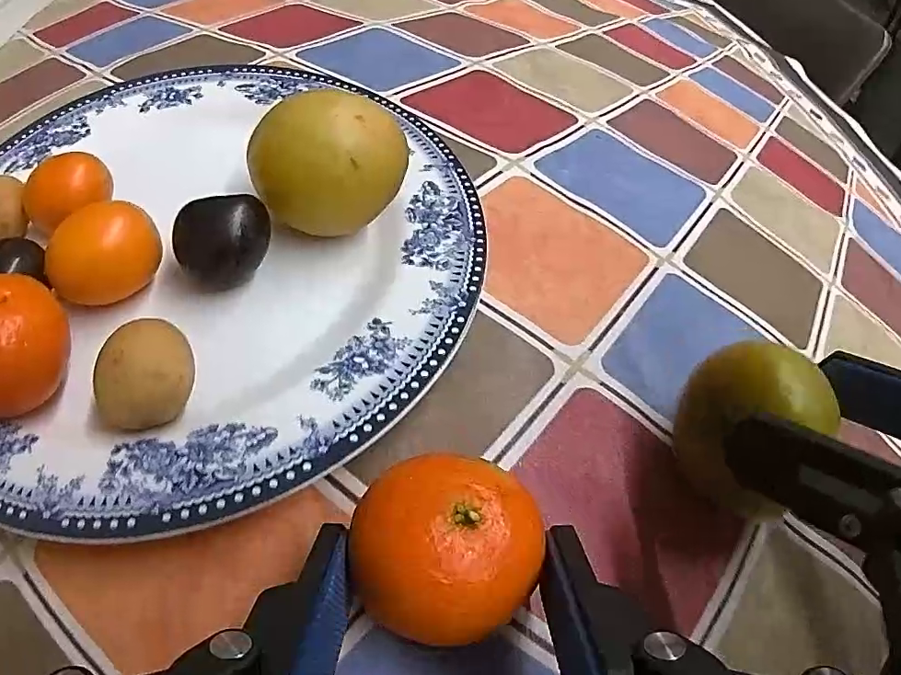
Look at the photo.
Suppose scene points in front of the lens get negative z values. Which object's z is the maximum of the two, the orange @ (444, 533) or the large green fruit @ (327, 155)?
the orange
If both were the same real size, which would look smaller in the photo: the orange @ (444, 533) or the large green fruit @ (327, 155)?
the large green fruit
